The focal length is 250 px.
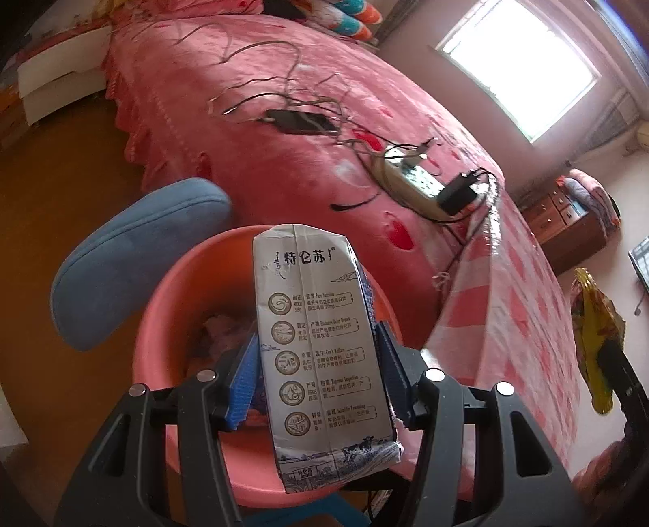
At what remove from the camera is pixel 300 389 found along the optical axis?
0.317ft

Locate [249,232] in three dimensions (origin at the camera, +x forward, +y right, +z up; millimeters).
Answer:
(190, -57, 26)

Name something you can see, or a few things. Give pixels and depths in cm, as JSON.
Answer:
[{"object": "blue cushion", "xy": [134, 264], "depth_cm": 18.5}, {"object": "pink bin", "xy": [170, 292], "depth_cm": 14.6}]

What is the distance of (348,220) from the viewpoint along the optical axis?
11.43 inches

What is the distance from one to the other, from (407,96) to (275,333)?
3.715 feet

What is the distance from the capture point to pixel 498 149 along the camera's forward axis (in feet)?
6.204

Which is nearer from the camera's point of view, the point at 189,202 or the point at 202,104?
the point at 189,202

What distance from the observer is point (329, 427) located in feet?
0.292

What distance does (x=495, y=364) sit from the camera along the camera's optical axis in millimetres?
156

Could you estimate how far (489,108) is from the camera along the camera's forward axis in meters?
1.716

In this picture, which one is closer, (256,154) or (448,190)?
(256,154)

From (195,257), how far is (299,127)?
29.2 centimetres

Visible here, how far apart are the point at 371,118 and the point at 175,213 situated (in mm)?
512

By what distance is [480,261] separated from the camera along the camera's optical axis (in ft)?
0.810

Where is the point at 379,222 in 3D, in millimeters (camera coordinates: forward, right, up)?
(304, 73, 54)

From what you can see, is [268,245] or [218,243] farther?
[218,243]

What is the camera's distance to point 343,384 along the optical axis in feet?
0.330

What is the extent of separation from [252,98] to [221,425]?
44.1 cm
